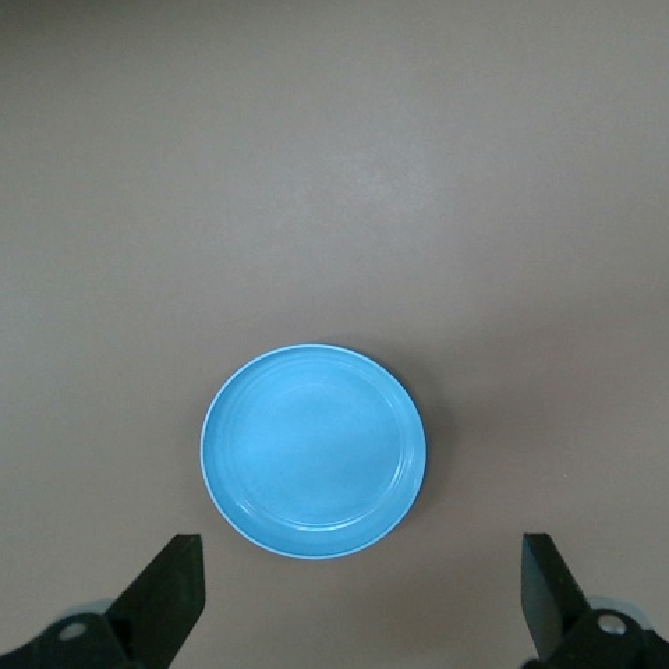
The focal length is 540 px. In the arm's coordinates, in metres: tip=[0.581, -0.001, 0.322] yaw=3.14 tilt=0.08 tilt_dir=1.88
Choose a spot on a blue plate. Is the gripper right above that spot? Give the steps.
Blue plate: pixel (315, 439)
Going straight down, the gripper lands at: (378, 351)
Error right in the picture: about -0.059 m
Error up in the picture: about -0.078 m
Picture right, in the arm's axes = (cos(yaw), sin(yaw)) = (cos(3.14), sin(3.14)) = (-1.000, 0.002)
Picture up, in the arm's axes = (-sin(yaw), cos(yaw)) = (-0.002, -1.000)
Move = error right * picture right + error up * picture up = -0.059 * (-1.000, 0.002) + (-0.078) * (-0.002, -1.000) = (0.059, 0.078) m
New position = tip + move = (0.581, -0.001) + (0.059, 0.078) = (0.640, 0.077) m
Length of the move = sqrt(0.059^2 + 0.078^2) = 0.098 m
Lined up (within 0.02 m)? 0.098 >= 0.02, so no
